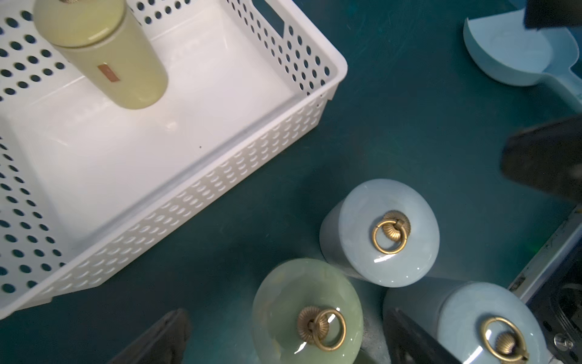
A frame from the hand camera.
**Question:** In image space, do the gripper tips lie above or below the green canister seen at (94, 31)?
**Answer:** Below.

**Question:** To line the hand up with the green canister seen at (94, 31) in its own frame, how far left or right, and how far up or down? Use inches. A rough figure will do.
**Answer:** 7 inches left, then 5 inches up.

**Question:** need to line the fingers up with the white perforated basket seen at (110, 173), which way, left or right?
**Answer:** Left.

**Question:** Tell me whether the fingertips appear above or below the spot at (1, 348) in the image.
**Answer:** Above.

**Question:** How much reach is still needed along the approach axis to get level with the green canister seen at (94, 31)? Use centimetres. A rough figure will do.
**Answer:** 16 centimetres.

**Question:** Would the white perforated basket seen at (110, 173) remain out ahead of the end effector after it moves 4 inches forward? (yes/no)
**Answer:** Yes.

